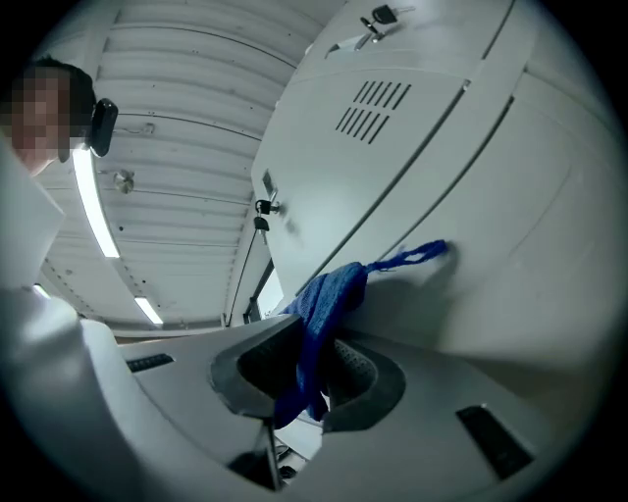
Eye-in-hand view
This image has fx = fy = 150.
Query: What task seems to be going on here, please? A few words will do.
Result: Gripping and moving a piece of fabric
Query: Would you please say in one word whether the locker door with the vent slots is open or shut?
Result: Shut
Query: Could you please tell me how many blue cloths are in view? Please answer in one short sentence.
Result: There is one blue cloth in view.
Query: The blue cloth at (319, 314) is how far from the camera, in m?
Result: ~0.083 meters
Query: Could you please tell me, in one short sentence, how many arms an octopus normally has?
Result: An octopus normally has eight arms.
